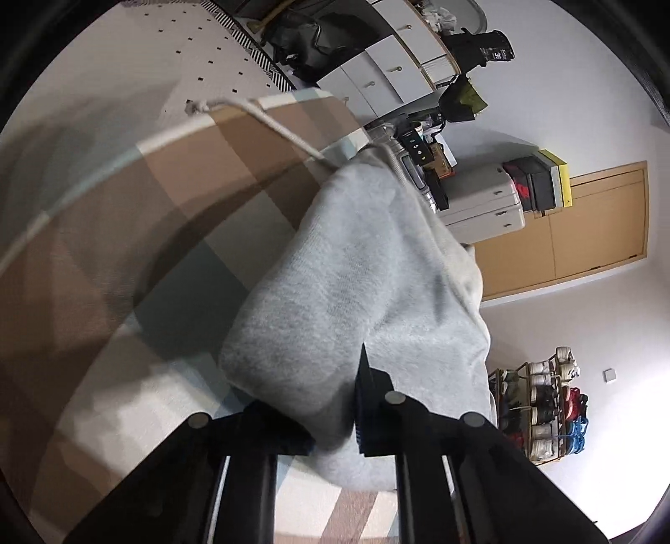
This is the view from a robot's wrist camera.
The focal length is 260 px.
200 millimeters — is the plaid bed at x=176, y=201 closer than that to the camera? -> Yes
Is the dark box at x=529, y=189 nearer than 670 millimeters to the camera or not? -> No
For this image, is the camera closer to pixel x=522, y=251 or not, when compared with pixel x=297, y=167? -> No
Camera-to-pixel x=143, y=239 range? Tell me briefly. -> Its depth is about 90 millimeters.
camera to pixel x=322, y=404 distance pls
Tell me briefly. -> 85 millimeters or so.
Tell me if pixel x=431, y=109 is beyond 2000 millimeters from the camera. -> No
Pixel x=234, y=256 closer than 80 millimeters to the lens? -> No
Check whether the distance from the camera to pixel x=482, y=93 is below 600 millimeters. -> No
